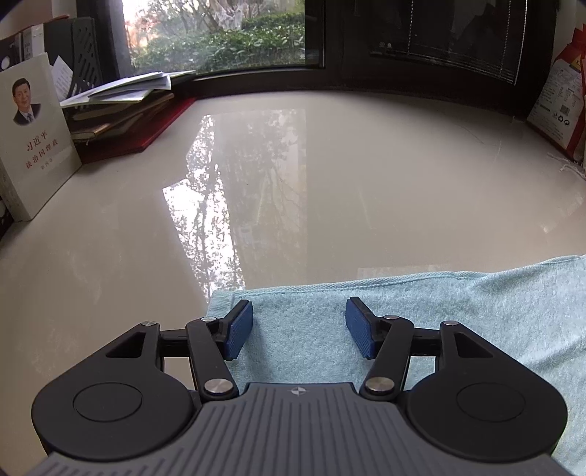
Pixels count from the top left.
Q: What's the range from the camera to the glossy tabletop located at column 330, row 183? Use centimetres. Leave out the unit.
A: 27.4
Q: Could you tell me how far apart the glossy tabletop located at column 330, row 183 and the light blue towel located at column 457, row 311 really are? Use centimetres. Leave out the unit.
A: 17.4
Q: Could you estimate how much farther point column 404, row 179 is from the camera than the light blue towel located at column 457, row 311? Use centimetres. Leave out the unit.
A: 12.8
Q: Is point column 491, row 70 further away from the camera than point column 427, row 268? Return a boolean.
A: True
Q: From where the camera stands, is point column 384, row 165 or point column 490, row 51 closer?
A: point column 384, row 165
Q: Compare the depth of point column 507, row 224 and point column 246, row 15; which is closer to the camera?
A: point column 507, row 224
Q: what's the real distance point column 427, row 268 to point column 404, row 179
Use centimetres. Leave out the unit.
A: 12.9
